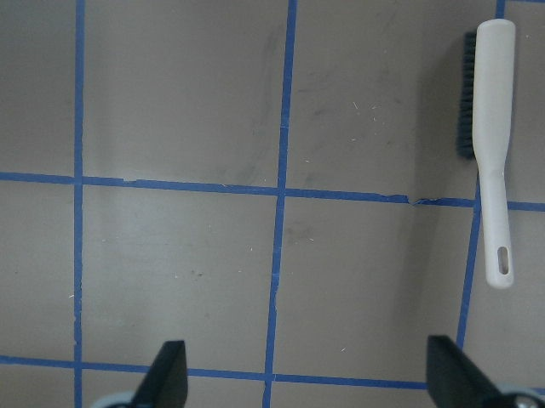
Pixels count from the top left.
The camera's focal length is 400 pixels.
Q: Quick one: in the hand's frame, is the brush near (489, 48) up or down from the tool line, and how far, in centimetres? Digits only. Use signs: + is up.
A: 19
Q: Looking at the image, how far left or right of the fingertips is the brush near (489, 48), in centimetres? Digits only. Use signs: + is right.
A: 20
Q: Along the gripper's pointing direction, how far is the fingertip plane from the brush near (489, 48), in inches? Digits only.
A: 10
